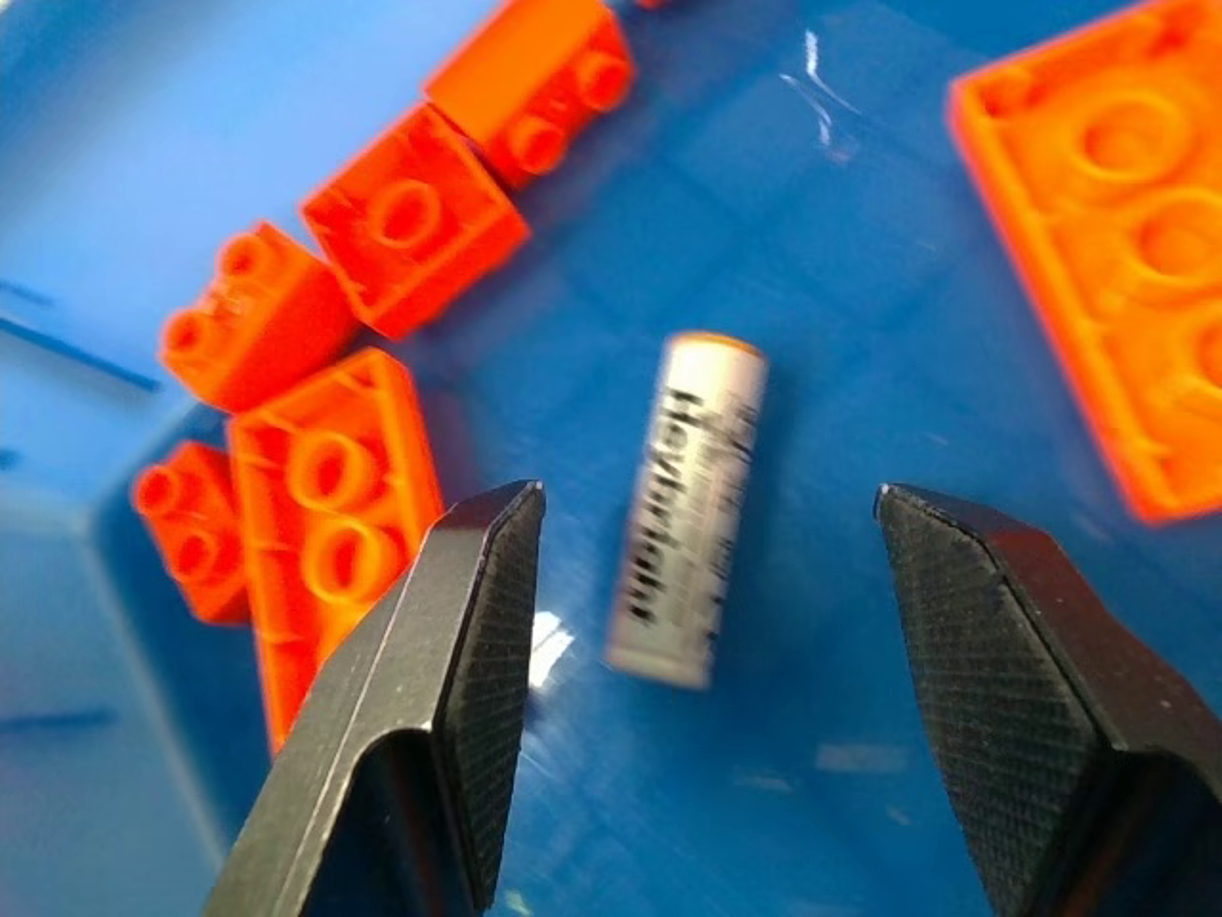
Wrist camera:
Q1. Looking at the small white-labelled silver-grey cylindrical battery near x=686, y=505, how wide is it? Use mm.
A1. Just about 16 mm.

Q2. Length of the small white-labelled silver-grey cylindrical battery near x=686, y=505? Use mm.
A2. It comes to about 52 mm.

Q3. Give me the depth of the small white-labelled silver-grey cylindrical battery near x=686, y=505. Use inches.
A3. Looks like 4.4 in.

